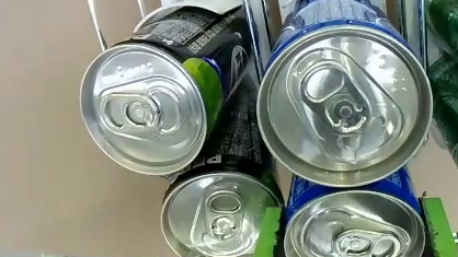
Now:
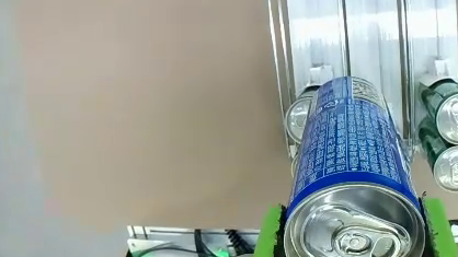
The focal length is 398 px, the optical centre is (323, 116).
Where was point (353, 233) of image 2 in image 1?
moved
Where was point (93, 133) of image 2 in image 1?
out of view
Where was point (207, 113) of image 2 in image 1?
[41, 85]
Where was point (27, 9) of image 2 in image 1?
out of view
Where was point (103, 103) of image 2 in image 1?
out of view
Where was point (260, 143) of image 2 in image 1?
hidden
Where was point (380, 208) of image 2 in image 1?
moved
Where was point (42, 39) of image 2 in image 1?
out of view
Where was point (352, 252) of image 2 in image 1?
moved
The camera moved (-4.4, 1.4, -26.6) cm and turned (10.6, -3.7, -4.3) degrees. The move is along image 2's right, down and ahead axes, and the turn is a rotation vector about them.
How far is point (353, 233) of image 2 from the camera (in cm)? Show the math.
Match in image 1: it moved, so can't triangulate
Depth by eye ≈ 12.5 cm
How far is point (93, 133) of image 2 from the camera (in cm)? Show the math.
Match in image 1: out of view, so can't triangulate
Depth by eye ≈ 56.9 cm
